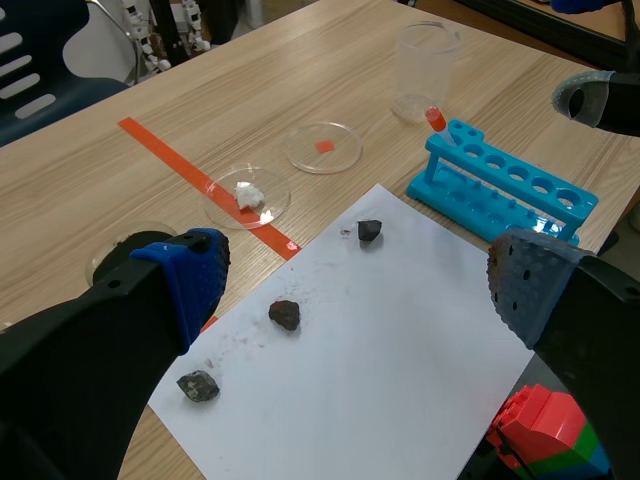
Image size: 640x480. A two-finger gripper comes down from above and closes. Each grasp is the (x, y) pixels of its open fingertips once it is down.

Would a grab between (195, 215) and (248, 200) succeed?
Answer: No

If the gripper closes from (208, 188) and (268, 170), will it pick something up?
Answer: No

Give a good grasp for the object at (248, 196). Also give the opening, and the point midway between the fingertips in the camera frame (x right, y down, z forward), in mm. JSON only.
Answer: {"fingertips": [[227, 202], [271, 193]], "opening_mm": 47, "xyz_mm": [-78, -52, 416]}

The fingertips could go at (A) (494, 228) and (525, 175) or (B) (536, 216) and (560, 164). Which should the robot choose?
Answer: A

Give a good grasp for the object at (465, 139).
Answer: [[460, 202], [539, 188]]

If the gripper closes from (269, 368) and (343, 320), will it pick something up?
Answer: No

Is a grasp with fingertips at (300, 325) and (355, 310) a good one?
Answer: No

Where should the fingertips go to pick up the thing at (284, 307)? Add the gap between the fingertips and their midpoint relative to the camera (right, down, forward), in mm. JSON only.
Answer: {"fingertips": [[257, 322], [313, 310]], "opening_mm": 48, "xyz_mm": [-32, 58, 331]}

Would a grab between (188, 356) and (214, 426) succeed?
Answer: Yes

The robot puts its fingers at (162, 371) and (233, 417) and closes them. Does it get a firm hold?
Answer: Yes

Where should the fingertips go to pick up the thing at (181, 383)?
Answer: [[193, 367], [209, 414]]

